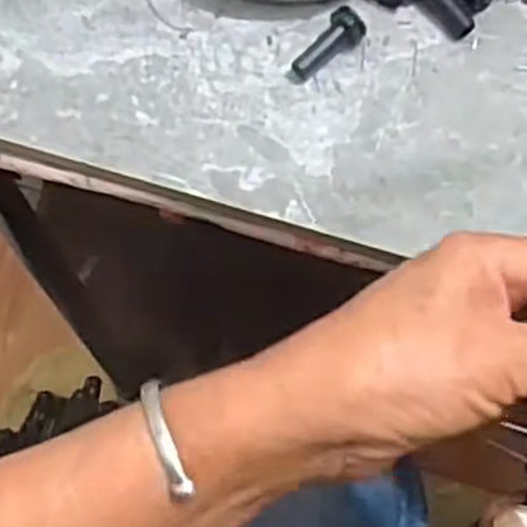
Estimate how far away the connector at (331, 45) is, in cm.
40.1
